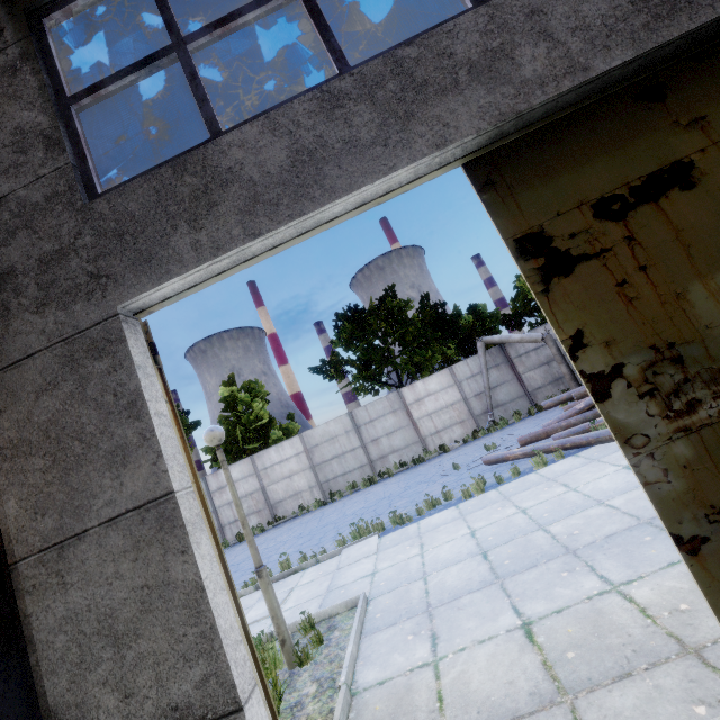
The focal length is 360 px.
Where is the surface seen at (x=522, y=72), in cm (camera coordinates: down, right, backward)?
(-199, 113, -249)

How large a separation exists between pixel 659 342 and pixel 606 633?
2.70 meters

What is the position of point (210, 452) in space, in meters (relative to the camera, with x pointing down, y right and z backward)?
(6.25, -10.03, -24.23)

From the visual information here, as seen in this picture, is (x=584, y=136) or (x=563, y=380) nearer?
(x=584, y=136)

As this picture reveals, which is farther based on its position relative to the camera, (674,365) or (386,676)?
(386,676)

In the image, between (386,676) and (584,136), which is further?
(386,676)

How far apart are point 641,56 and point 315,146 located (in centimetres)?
230

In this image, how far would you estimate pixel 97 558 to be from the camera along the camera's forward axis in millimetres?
2355

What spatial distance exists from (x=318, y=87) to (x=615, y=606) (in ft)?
17.2

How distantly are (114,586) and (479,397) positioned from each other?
1790cm

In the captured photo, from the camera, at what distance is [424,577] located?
18.8 ft

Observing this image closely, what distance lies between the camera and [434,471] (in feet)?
45.4

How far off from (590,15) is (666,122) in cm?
91

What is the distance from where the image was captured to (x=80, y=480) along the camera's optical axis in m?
2.45

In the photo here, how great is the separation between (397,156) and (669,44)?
1.98 metres

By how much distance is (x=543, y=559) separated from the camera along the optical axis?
477 centimetres

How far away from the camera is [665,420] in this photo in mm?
2264

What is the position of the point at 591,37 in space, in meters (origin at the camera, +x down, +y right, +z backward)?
(-2.21, 1.59, -2.47)

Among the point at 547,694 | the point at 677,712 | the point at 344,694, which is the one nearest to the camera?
the point at 677,712

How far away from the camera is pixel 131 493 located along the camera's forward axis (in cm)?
239

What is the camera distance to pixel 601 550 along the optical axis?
441 cm

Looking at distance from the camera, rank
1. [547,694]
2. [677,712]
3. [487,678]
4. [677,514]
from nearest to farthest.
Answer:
[677,514]
[677,712]
[547,694]
[487,678]

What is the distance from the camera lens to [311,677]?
4.45 m
